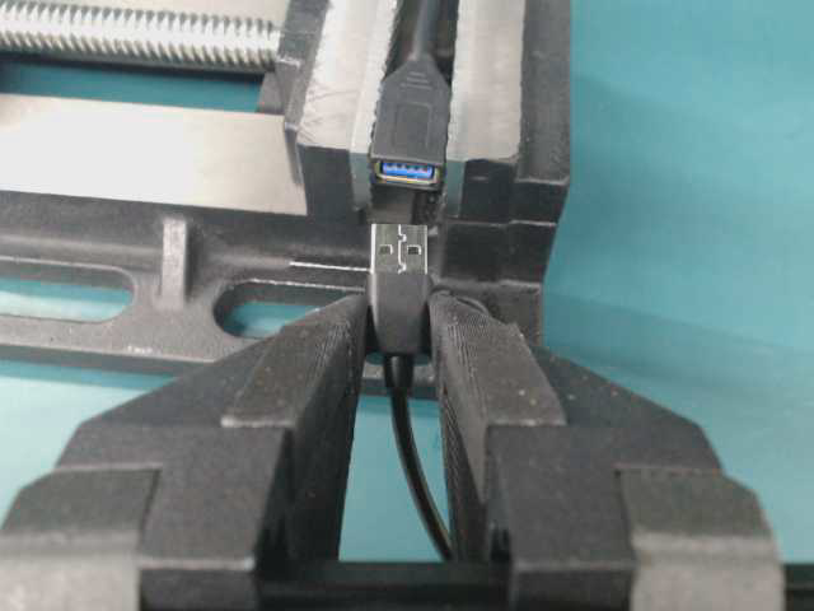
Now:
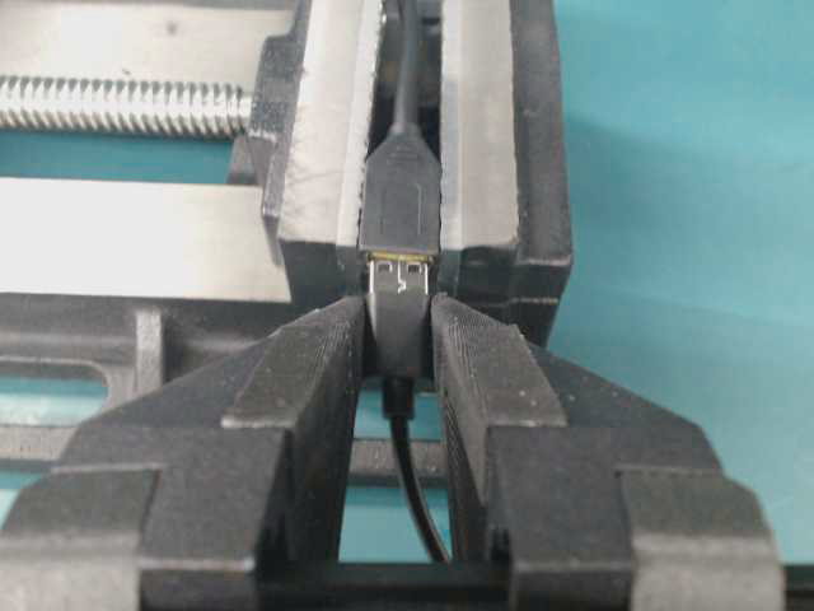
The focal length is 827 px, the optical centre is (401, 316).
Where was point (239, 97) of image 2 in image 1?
[270, 31]
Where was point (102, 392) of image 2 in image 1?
[128, 297]
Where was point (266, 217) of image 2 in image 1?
[287, 131]
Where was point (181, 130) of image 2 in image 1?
[215, 59]
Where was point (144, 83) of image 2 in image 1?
[181, 14]
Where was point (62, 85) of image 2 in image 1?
[108, 13]
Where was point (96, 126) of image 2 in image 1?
[136, 52]
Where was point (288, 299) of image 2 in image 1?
[304, 213]
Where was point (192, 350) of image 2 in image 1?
[213, 263]
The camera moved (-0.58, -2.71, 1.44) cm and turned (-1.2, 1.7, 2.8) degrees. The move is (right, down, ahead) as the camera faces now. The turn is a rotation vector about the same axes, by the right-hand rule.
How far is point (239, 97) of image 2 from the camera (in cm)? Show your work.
Same point in image 1: (270, 31)
Lens distortion: small
Without the rotation = (270, 31) rotated by (1.2, -1.7, -2.8) degrees = (229, 17)
Shift in y = 17 − 97 = -80 px
Pixels from centre = 17 − 316 = -299 px
Depth = (focal length × move down − pixels from centre × move ahead) / shift = (827 × (-2.71) − (-299) × 1.44) / (-80) = (-2241.17 − (-430.56)) / (-80) = -1810.61 / (-80) = 22.6 cm
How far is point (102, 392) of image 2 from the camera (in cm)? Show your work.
Same point in image 1: (128, 297)
Lens distortion: small
Without the rotation = (128, 297) rotated by (1.2, -1.7, -2.8) degrees = (99, 293)
Shift in y = 293 − 392 = -99 px
Pixels from centre = 293 − 316 = -23 px
Depth = (focal length × move down − pixels from centre × move ahead) / shift = (827 × (-2.71) − (-23) × 1.44) / (-99) = (-2241.17 − (-33.12)) / (-99) = -2208.05 / (-99) = 22.3 cm
